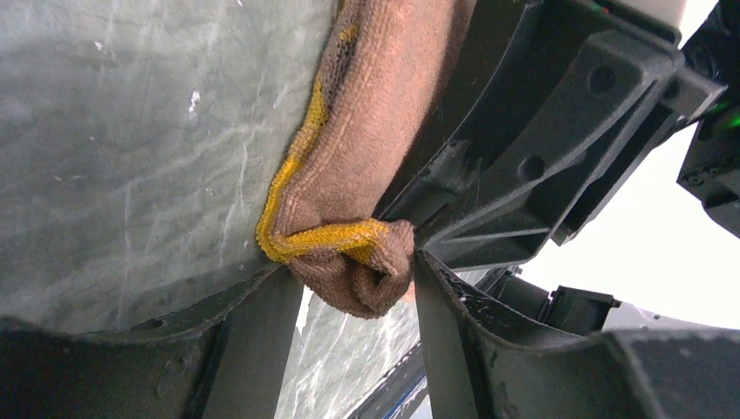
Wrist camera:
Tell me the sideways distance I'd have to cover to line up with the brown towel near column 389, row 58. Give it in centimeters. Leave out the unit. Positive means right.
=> 1.2
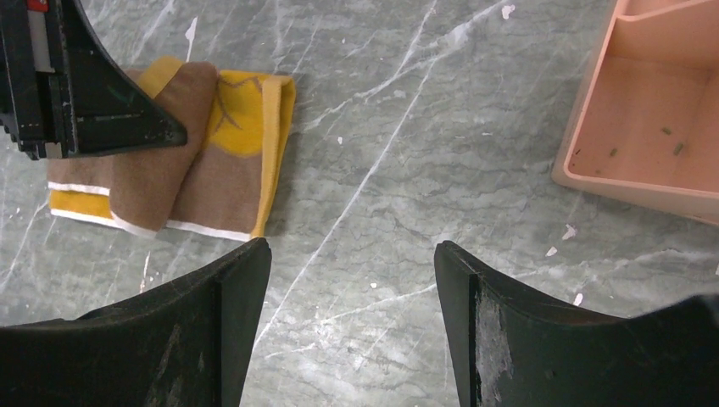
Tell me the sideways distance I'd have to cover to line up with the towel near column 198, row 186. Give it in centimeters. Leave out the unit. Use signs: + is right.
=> -13.1
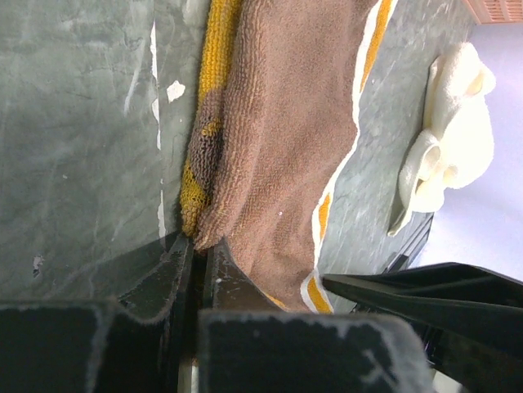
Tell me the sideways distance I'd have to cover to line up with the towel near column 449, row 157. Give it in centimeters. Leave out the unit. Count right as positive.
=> 26.4
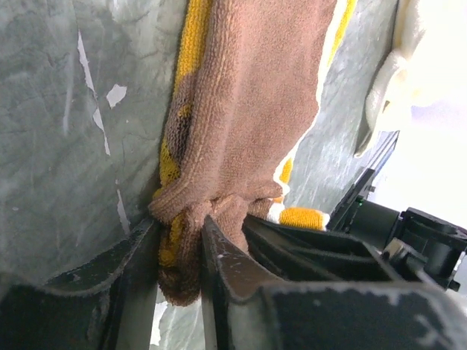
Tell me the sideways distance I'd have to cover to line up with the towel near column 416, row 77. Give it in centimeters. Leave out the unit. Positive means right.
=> 25.6
